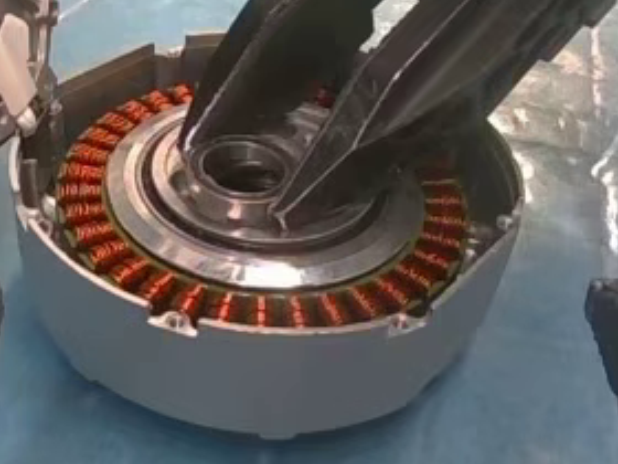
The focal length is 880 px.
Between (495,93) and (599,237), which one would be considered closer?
(495,93)

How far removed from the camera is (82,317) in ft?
0.442

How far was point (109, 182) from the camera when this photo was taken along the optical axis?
152 millimetres

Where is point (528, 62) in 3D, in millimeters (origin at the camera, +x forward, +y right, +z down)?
(156, 38, -29)

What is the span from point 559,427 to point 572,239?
0.060 metres

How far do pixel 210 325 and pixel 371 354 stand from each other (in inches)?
0.97

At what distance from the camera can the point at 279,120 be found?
163mm

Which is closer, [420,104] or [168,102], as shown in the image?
[420,104]

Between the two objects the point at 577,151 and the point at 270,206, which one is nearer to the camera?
the point at 270,206

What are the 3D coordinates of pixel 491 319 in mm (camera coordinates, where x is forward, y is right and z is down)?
(192, 39, 19)

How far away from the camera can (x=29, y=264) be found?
143 mm

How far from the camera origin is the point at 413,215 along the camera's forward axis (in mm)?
152

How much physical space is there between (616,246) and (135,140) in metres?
0.121

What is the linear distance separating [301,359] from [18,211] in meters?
0.052

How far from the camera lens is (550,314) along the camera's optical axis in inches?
7.70

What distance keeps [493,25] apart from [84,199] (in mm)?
74

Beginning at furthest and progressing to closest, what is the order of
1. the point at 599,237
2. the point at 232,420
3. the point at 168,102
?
the point at 599,237 > the point at 168,102 > the point at 232,420

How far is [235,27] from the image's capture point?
15.5cm

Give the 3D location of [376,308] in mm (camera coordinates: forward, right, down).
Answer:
(136, 10, 12)

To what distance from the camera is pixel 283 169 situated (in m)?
0.153

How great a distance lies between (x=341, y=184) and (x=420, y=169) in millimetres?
23

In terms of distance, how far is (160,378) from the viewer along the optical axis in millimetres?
133

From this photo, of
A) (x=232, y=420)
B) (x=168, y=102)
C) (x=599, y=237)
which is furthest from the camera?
(x=599, y=237)
